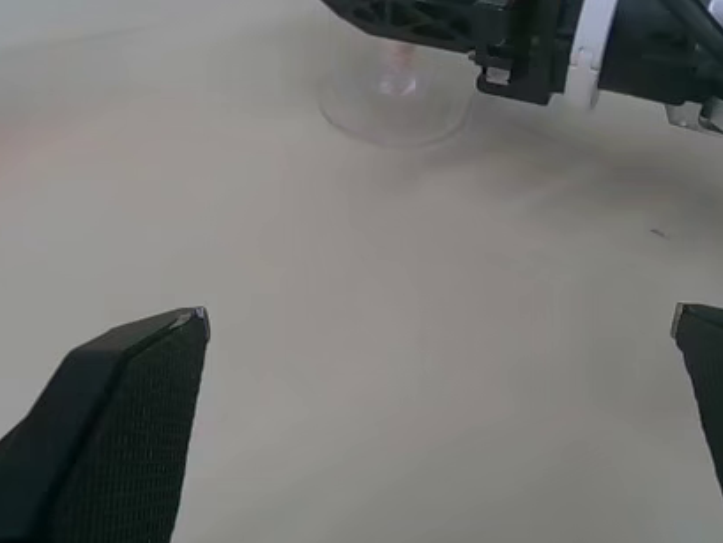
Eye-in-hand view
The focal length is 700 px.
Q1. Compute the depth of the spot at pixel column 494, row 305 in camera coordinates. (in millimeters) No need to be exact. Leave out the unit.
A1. 235

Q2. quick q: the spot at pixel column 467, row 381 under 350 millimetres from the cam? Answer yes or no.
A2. yes

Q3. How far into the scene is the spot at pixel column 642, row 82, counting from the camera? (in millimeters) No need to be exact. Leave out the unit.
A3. 223

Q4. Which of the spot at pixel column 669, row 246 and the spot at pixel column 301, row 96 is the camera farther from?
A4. spot at pixel column 301, row 96

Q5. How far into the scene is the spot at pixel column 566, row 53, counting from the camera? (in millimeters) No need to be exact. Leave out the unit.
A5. 226

